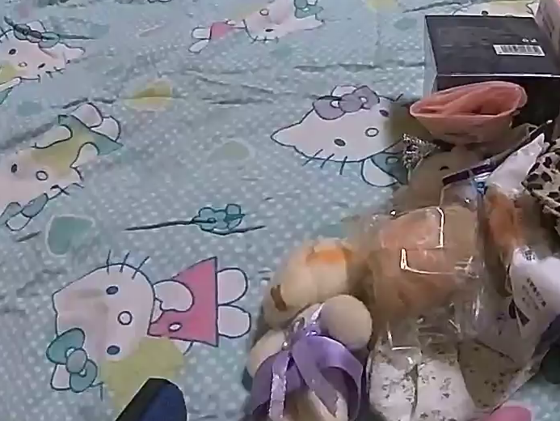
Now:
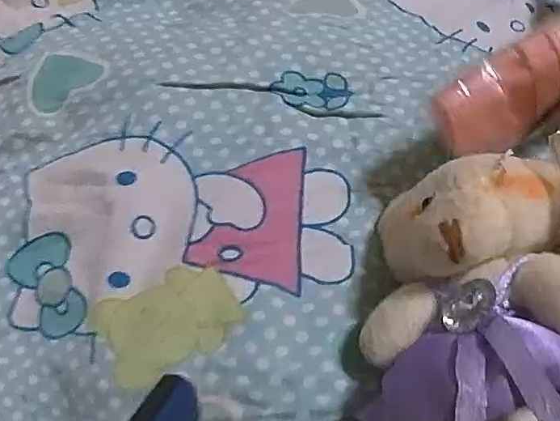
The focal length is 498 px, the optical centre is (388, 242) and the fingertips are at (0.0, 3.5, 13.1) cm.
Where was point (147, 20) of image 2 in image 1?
[114, 184]
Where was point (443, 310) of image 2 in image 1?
[284, 340]
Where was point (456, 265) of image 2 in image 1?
[286, 312]
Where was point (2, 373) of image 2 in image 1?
[48, 417]
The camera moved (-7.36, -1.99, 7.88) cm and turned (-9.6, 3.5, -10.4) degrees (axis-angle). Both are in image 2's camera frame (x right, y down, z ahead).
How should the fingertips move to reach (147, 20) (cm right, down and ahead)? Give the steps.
Match in image 1: (114, 184)
Lens distortion: too large to triangulate
Depth by eye ~ 17.4 cm
Right of the camera ~ -10.0 cm
Down from the camera ~ -9.2 cm
Offset = (right, down, depth) - fingertips = (-10.0, -9.2, 17.4) - (0.0, 3.5, 13.1) = (-10.0, -12.7, 4.3) cm
Between the fingers? no
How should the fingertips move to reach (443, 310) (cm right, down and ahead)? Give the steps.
Match in image 1: (284, 340)
Lens distortion: small
With the camera's turn undone = (284, 340) rotated by (9.6, -3.5, 10.4) degrees = (245, 234)
Disparity in x = 245 - 443 = -198 px
Pixels from centre = 245 - 388 = -143 px
Depth = (focal length * move right - pixels from centre * move ahead) / disparity = (498 * (-7.36) - (-143) * 7.88) / (-198) = (-3665.28 - (-1126.84)) / (-198) = -2538.44 / (-198) = 12.8 cm
Right of the camera = (x - centre x) * depth / focal length = (443 - 388) * 12.8 / 498 = 1.4 cm
Down from the camera = (y - centre y) * depth / focal length = (310 - 242) * 12.8 / 498 = 1.7 cm
Offset = (right, down, depth) - fingertips = (1.4, 1.7, 12.8) - (0.0, 3.5, 13.1) = (1.4, -1.8, -0.3) cm
Between the fingers? maybe
